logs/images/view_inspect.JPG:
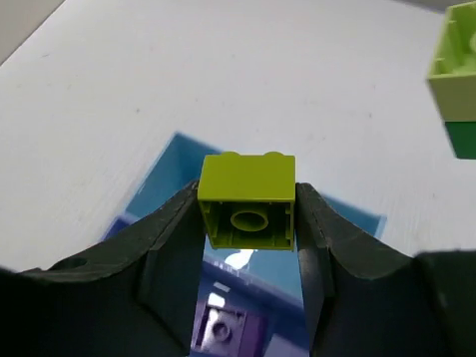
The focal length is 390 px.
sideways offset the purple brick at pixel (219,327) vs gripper left: 0.025 meters
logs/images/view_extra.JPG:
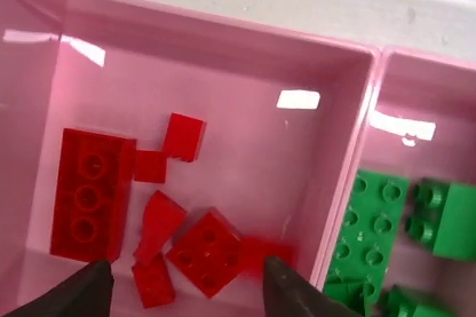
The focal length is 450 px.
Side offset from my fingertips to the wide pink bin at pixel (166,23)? left: 0.008 meters
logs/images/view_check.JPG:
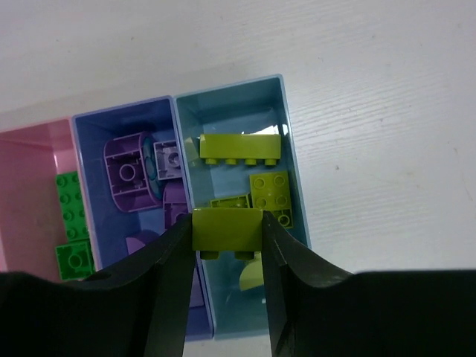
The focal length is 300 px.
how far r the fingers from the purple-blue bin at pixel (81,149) 0.122 meters
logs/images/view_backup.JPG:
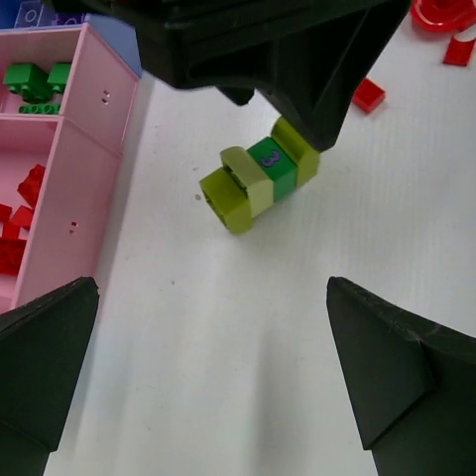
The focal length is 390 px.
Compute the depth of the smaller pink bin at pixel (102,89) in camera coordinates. 0.312 meters
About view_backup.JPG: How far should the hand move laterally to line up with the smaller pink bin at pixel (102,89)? left: 0.092 meters
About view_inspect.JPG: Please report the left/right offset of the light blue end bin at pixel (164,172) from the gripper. left: 0.069 meters
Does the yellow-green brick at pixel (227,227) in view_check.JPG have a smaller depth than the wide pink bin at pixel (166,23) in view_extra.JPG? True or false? true
